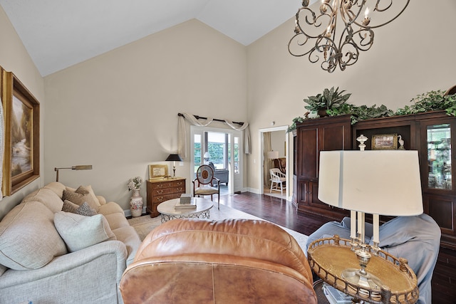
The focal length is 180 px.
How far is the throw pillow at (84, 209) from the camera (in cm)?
200.4
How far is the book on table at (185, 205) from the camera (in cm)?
269.5
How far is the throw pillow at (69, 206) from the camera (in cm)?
202.1
